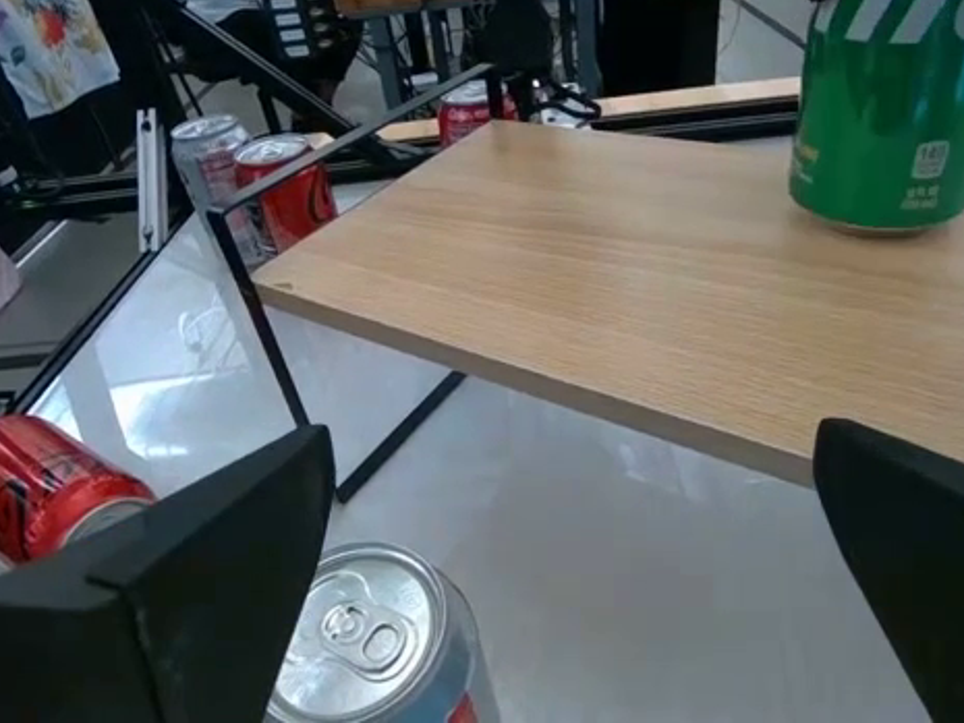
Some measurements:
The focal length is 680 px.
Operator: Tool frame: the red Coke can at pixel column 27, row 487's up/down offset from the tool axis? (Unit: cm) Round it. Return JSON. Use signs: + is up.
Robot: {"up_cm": -12}
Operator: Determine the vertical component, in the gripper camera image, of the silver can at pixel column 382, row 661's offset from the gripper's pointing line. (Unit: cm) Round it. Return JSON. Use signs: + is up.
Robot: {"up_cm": -8}
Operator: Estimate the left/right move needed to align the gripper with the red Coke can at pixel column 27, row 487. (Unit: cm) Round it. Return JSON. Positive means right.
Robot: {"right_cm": -24}
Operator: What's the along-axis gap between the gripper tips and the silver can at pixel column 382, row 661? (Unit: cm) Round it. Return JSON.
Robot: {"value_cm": 4}
